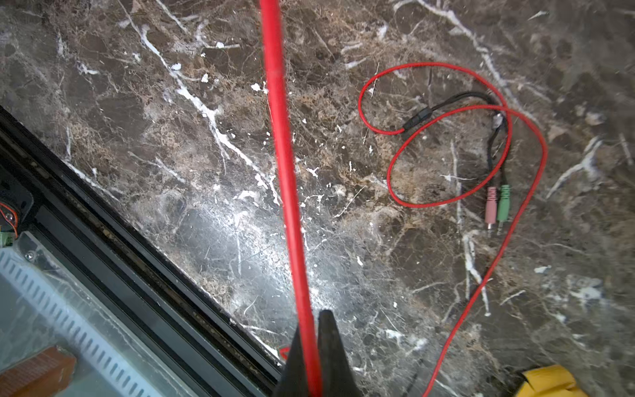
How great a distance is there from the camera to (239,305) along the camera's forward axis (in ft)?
0.860

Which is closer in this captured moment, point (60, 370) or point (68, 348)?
point (60, 370)

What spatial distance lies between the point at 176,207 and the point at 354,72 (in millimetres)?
255

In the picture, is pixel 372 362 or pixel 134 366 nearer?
pixel 372 362

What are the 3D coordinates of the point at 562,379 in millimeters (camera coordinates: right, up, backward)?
(237, -166, -215)

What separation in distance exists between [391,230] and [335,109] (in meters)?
0.139

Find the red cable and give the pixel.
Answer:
(464, 137)

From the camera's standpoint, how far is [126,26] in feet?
0.891

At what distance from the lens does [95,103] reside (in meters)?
0.279

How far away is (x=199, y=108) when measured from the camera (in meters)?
0.263

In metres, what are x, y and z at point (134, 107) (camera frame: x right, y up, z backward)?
(-0.223, 0.102, -0.273)

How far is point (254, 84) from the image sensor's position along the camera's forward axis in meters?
0.255

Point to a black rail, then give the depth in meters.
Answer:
(154, 268), 0.279 meters

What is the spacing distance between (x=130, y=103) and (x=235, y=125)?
140mm

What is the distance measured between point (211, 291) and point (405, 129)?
28.0 cm

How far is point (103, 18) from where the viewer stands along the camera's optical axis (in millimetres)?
275

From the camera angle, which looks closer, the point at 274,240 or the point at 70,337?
the point at 274,240

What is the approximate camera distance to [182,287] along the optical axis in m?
0.274

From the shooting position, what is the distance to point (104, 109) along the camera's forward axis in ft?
0.910
